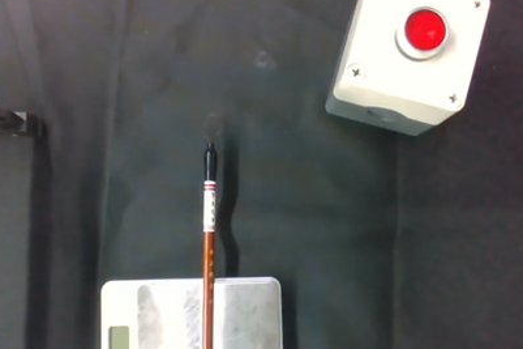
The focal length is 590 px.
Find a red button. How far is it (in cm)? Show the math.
Pixel: (427, 24)
Endpoints: (411, 15), (439, 44)
Apparent span = √((439 − 411)² + (44 − 15)²) = 40 px
Real span ≈ 2.4 cm
Distance from the camera = focal length × real span / apparent span = 590 × 2.4 / 40 = 35.4 cm
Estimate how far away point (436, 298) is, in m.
0.430
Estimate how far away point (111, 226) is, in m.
0.429
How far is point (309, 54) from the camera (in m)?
0.439
